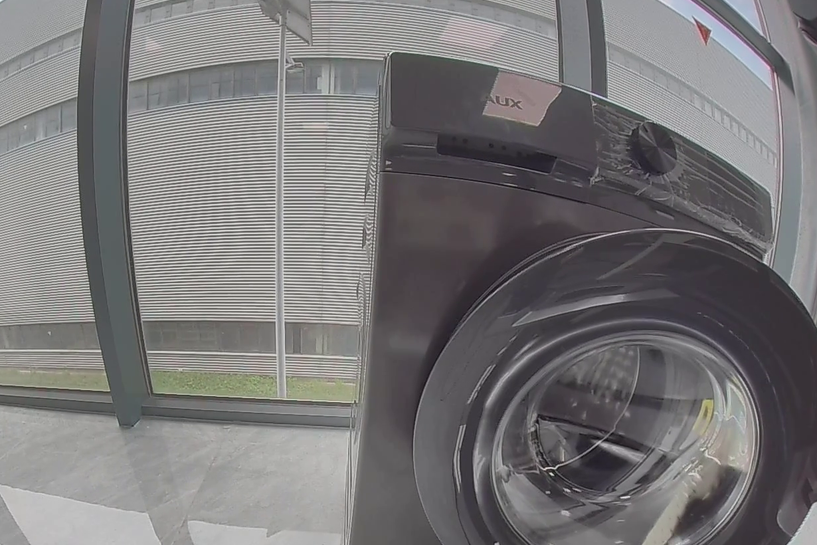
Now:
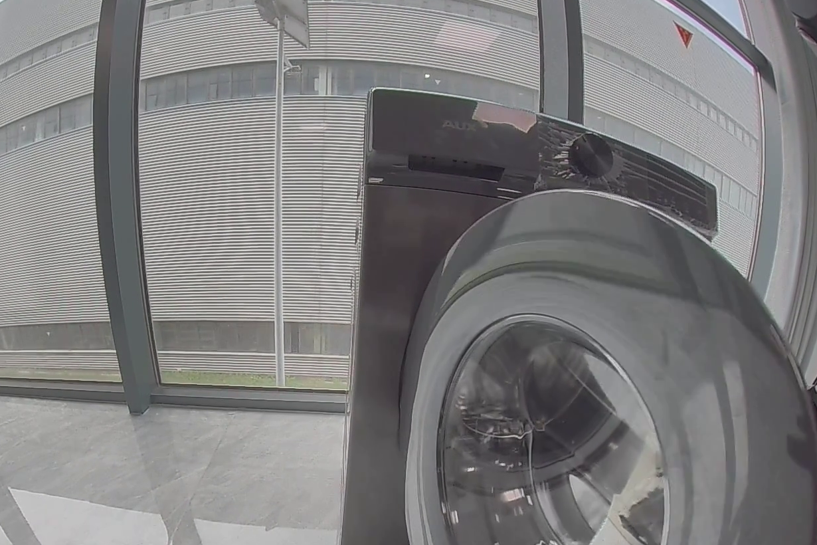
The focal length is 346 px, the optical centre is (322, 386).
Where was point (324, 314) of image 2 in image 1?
[327, 315]
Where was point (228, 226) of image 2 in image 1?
[223, 226]
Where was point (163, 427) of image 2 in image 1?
[155, 442]
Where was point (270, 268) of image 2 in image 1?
[271, 268]
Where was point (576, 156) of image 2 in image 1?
[636, 148]
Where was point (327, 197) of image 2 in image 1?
[331, 196]
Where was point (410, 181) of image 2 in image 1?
[436, 168]
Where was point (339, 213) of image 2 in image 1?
[345, 213]
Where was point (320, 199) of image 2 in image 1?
[324, 199]
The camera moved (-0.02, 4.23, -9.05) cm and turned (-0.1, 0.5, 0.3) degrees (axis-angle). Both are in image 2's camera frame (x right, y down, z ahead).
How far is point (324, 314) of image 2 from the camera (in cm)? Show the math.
In image 1: (327, 315)
Lens distortion: small
With the camera's turn undone = (327, 315) rotated by (0.1, -0.5, -0.3) degrees = (324, 314)
Shift in x = 324 − 324 = 0 px, too small to triangulate
Depth by eye ≈ 122.3 cm
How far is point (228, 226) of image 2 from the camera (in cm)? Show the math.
In image 1: (223, 226)
Lens distortion: too large to triangulate
Depth by eye ≈ 110.6 cm
